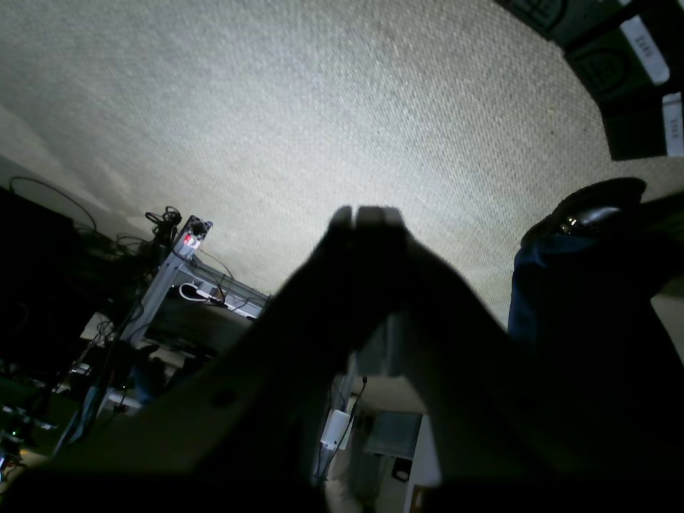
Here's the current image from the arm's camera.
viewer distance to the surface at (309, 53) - 59 cm
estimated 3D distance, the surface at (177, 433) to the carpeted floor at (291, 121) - 72 cm
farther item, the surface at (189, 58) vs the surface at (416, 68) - the surface at (189, 58)
